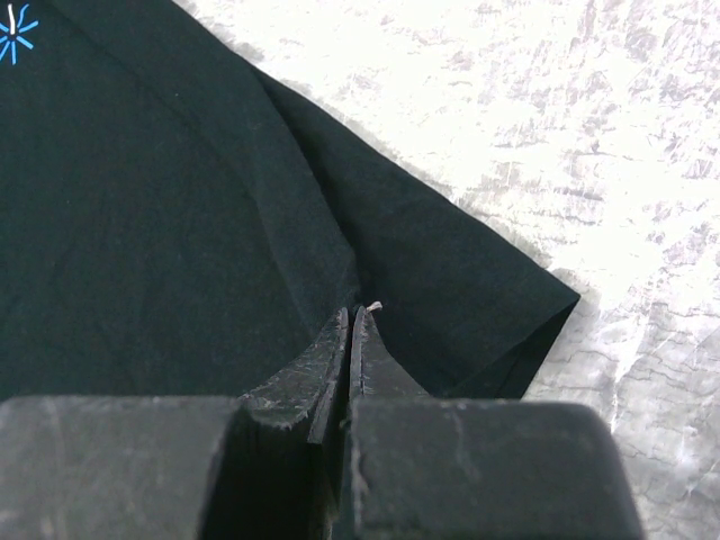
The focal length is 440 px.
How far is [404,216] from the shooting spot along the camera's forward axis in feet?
0.770

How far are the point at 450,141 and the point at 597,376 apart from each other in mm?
140

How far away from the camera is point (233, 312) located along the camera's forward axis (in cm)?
26.0

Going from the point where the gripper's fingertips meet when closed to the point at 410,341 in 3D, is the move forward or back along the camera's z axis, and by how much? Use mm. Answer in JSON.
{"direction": "forward", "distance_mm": 80}

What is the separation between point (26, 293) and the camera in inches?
12.16

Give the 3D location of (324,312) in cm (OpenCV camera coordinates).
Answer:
(-2.4, 2.4, 23.7)

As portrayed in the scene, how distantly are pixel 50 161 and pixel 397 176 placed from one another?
0.263 metres

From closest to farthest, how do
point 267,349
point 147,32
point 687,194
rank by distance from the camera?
point 687,194
point 267,349
point 147,32

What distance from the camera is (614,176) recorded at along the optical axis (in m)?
0.217

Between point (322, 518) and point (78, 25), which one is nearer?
point (322, 518)

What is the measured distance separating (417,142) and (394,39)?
0.067m

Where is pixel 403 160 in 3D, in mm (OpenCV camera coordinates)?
(19, -60, 248)

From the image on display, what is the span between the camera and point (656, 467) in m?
0.196

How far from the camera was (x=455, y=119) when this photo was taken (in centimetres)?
24.3

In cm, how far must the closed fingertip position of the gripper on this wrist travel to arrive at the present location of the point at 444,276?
9.0

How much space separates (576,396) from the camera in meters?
0.208

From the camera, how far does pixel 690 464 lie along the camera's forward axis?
0.193 meters

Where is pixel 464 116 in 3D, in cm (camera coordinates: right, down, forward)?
(5.2, -8.3, 24.2)

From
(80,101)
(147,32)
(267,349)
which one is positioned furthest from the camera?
(80,101)

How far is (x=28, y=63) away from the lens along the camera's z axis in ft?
1.113

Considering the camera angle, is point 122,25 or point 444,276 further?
point 122,25

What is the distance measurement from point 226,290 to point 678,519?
25.1 cm

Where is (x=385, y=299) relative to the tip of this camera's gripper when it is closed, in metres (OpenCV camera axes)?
(0.014, -0.001, 0.086)

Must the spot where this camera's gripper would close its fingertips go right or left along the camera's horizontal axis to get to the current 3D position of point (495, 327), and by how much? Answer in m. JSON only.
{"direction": "right", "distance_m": 0.067}

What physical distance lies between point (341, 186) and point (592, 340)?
0.150 metres

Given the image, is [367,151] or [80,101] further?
[80,101]

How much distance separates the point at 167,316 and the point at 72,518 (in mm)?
267
